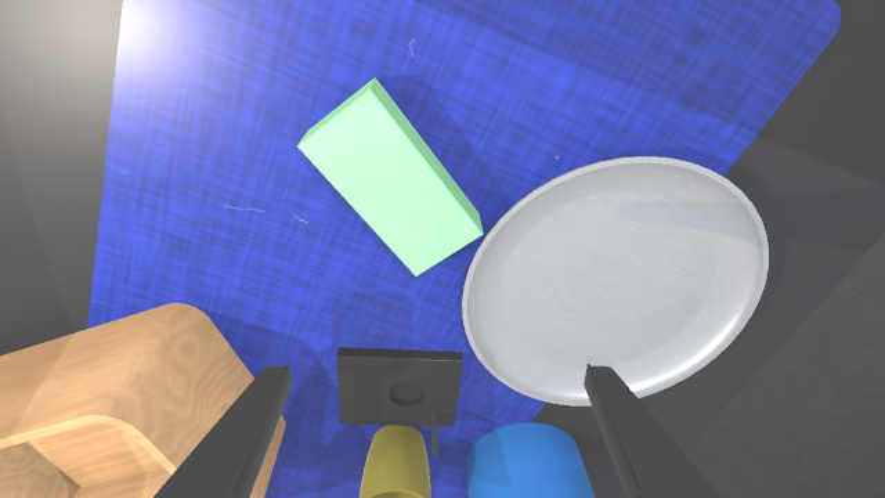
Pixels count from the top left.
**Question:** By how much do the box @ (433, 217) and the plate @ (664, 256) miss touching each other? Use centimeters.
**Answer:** 0.6

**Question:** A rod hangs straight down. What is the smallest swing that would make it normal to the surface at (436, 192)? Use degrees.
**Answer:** 0

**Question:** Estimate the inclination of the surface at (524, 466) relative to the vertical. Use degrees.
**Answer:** 1

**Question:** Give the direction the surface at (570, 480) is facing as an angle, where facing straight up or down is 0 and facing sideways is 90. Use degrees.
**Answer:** 88

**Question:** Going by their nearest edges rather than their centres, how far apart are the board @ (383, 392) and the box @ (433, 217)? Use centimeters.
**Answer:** 7.7

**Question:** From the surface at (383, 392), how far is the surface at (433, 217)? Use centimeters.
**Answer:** 14.9

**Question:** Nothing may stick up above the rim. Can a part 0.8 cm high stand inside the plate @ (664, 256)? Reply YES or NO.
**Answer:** YES

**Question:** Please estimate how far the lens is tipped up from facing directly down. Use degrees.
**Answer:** 31

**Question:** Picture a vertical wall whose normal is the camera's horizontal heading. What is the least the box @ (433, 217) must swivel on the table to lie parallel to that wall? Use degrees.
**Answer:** 54

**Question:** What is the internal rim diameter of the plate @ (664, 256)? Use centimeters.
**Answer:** 17.5

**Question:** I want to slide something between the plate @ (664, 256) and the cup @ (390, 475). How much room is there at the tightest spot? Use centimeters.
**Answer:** 8.4

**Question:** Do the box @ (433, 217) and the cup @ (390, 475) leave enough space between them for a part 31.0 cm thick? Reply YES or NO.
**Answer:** NO

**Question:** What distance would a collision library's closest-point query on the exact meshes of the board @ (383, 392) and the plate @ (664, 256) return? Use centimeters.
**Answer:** 1.4

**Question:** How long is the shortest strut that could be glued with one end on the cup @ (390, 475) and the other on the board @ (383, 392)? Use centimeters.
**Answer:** 0.6

